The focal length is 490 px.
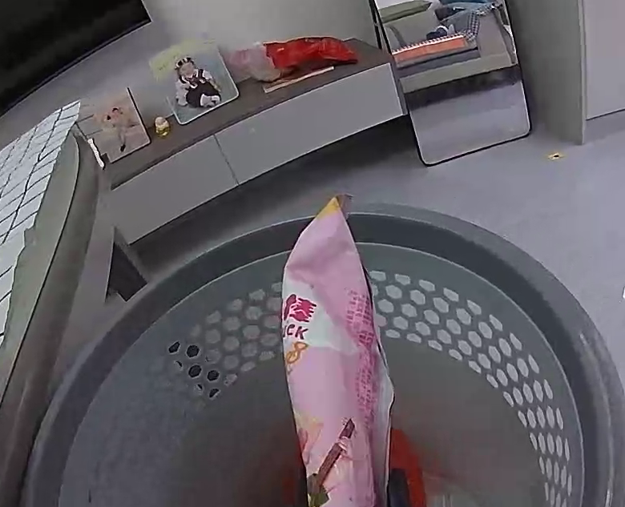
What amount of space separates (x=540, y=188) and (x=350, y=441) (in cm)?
141.1

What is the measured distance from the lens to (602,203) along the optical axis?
1.21 metres

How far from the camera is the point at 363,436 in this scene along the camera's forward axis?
0.10 metres

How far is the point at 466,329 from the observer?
243 millimetres

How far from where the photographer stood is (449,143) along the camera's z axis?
1534 mm

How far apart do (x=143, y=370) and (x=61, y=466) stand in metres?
0.08

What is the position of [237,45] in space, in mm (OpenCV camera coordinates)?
(-237, -661, 1433)

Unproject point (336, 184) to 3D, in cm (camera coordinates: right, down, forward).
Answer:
(7.7, -22.9, 161.3)

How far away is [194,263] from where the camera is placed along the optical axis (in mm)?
268

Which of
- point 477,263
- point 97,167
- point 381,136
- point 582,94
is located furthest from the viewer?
point 381,136

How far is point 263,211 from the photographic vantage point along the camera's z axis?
1622 mm

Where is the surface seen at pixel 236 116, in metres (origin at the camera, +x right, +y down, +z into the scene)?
(-0.213, -0.392, 1.344)

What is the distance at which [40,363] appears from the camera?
242 mm

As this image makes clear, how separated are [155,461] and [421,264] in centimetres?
19.4

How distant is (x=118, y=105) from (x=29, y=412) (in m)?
1.36

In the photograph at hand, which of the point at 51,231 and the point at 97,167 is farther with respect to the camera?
the point at 97,167

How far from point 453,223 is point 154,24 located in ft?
4.60

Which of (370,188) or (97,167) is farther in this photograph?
(370,188)

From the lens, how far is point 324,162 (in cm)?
172.8

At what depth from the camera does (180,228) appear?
168.8 cm

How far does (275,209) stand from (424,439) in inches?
53.12

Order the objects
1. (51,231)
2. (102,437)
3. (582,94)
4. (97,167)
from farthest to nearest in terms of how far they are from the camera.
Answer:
1. (582,94)
2. (97,167)
3. (51,231)
4. (102,437)

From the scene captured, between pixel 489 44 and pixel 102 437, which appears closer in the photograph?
pixel 102 437
